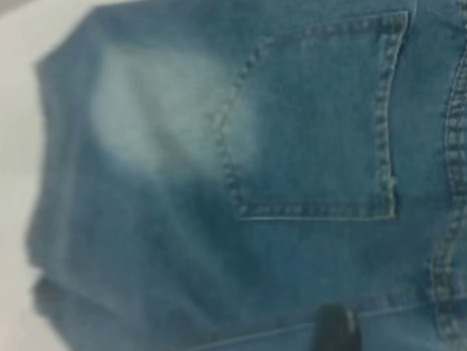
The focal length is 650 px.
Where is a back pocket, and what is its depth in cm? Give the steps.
Location: (302, 124)
Opposite edges: (312, 27), (312, 219)
Span in the image = 219 - 27 = 192 px
Physical span: about 11.6 cm
Distance from the camera = focal length * physical span / span in the image = 650 * 11.6 / 192 = 39.3 cm
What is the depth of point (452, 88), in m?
0.324
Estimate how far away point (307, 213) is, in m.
0.371
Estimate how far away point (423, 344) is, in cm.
30.2
